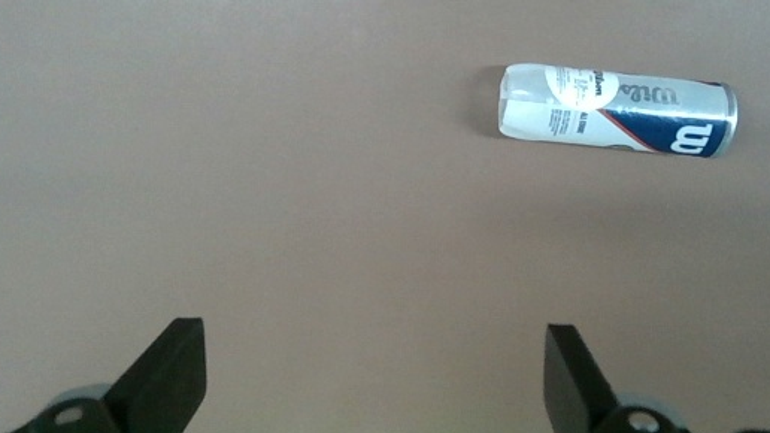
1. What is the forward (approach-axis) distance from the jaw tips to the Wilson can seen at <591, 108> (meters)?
0.379 meters
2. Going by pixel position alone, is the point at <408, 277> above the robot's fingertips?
Yes
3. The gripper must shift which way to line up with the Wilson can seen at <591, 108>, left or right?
Right
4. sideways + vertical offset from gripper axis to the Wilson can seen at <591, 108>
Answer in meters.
0.176 meters to the right, 0.057 meters up
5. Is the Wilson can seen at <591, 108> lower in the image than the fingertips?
No
